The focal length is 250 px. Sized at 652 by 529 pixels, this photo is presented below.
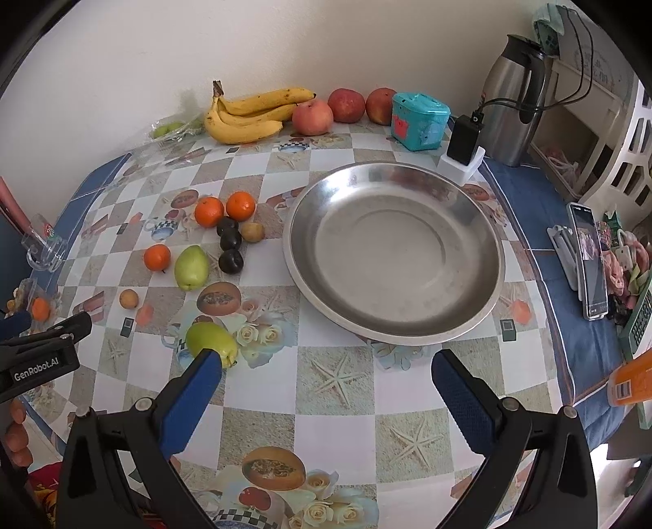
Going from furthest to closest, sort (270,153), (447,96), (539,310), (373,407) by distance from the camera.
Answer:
(447,96)
(270,153)
(539,310)
(373,407)

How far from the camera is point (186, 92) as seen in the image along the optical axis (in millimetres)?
393

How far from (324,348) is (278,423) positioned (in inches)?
3.08

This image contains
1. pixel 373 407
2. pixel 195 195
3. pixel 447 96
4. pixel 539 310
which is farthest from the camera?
pixel 447 96

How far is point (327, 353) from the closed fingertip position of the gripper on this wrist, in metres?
0.09

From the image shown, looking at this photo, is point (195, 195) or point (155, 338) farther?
point (195, 195)

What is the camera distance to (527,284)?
0.752 feet

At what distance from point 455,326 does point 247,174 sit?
338 millimetres

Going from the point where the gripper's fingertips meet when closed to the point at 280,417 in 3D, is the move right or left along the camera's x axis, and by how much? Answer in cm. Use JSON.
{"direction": "left", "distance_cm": 3.9}

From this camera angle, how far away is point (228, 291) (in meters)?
0.25

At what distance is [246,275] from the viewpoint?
25.7 cm

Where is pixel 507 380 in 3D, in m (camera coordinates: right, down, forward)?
(0.179, 0.099, 0.182)

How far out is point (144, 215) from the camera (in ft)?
1.07

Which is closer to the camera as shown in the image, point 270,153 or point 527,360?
point 527,360

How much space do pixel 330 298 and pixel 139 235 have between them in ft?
1.03

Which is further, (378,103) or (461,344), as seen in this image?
(378,103)

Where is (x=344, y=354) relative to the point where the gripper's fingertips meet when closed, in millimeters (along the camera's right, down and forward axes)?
(16, 29, 83)

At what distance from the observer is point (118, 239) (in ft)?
1.01

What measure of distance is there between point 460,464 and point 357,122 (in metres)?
0.55

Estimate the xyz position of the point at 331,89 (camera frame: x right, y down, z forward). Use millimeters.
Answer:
(15, -409, 423)

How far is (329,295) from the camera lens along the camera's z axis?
0.762 ft

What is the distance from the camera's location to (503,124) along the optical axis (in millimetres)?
305

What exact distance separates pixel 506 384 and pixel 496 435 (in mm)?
186

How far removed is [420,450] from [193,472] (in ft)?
0.67

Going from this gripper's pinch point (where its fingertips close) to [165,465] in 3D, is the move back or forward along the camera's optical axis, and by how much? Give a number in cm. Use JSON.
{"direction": "back", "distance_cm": 9.0}

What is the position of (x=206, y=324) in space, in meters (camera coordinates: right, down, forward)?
(-0.105, 0.040, 0.202)

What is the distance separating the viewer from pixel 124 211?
1.116 feet
